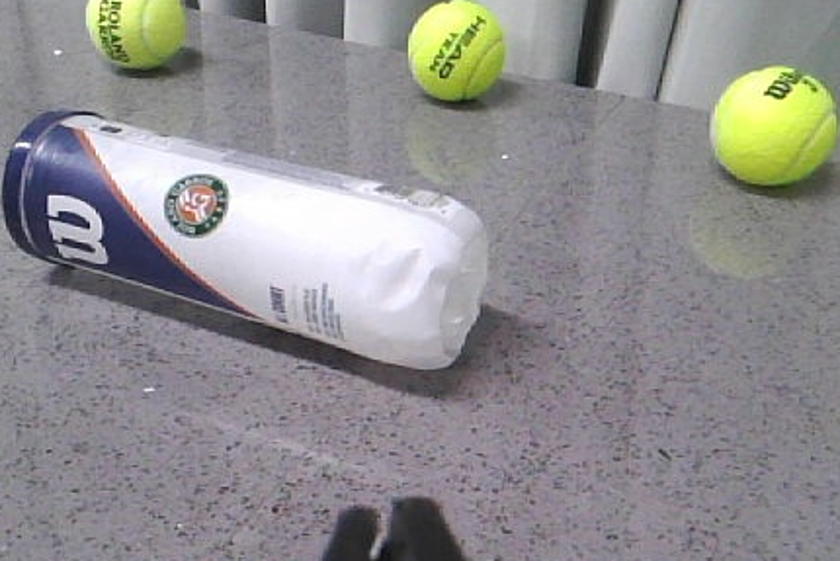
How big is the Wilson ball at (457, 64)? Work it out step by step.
True size: about 6.4 cm
Edges: (457, 0), (457, 100)
Size in pixels = 100 - 0 = 100 px
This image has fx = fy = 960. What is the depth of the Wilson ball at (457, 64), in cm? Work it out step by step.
Distance from the camera = focal length * true size / size in pixels = 960 * 6.4 / 100 = 61.4 cm
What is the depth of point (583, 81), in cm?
72.6
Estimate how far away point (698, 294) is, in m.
0.476
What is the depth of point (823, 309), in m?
0.467
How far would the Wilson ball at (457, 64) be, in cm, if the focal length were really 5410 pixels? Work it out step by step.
Distance from the camera = focal length * true size / size in pixels = 5410 * 6.4 / 100 = 346.2 cm
